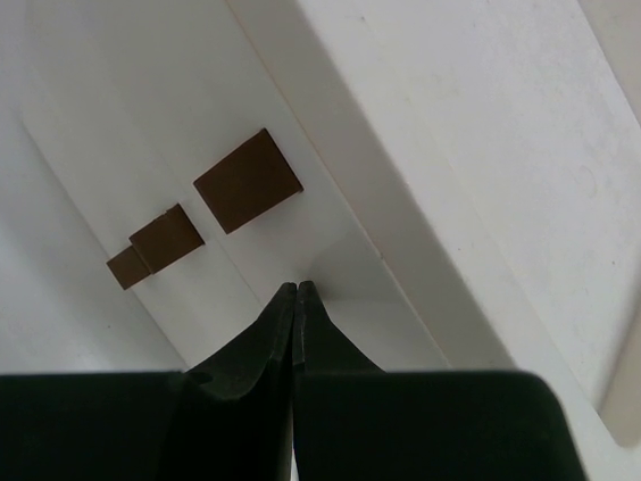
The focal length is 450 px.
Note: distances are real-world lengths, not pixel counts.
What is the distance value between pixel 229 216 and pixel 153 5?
0.064 meters

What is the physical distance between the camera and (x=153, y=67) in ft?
0.468

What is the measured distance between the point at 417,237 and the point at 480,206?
35 millimetres

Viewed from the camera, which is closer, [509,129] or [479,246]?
[479,246]

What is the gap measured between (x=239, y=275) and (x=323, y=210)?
2.71 inches

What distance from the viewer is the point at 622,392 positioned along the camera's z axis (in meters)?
0.147

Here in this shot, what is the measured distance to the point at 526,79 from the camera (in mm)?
162

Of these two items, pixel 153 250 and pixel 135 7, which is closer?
pixel 135 7

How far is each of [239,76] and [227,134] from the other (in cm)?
2.1

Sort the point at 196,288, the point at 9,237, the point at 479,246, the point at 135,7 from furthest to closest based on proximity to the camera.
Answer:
1. the point at 9,237
2. the point at 196,288
3. the point at 135,7
4. the point at 479,246

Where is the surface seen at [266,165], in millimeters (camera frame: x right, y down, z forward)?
(-15, -21, 125)

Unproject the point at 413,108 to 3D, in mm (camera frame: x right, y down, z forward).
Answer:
(21, -30, 103)

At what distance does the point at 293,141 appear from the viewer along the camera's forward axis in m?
0.117

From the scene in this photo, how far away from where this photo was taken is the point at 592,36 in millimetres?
206

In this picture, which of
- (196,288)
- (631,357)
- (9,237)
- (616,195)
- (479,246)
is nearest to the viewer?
(479,246)

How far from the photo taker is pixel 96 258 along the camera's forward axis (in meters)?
0.291

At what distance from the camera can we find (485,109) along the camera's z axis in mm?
143

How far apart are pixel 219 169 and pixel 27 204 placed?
208mm

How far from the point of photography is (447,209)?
10.3 cm

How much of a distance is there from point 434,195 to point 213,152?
76 millimetres

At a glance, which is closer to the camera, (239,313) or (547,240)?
(547,240)

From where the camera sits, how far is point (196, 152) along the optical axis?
15.1 centimetres

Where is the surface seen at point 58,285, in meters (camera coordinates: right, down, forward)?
(-0.163, 0.028, 0.276)
